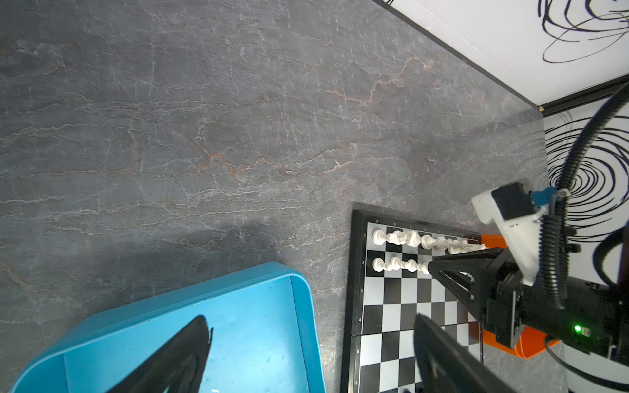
**How much more distant than the surface at 126,199 is the surface at 328,200? In inches, please. No need to be exact.**
about 4 inches

**what is distance of the surface at 348,109 to the camera
In inches, please. No need to be exact.**
about 12 inches

**Which is closer to the camera if you compare the surface at 398,289 and the surface at 99,240?**
the surface at 99,240

**Estimate the camera's range to the surface at 201,158. In inches, please. No need to be exact.**
about 9 inches

**The surface at 398,289 from the surface at 55,42, distance? In inches, please. No need to be exact.**
about 16 inches

**At what distance from the camera does the surface at 55,42 appear? In inches, please. No need to be exact.**
about 7 inches

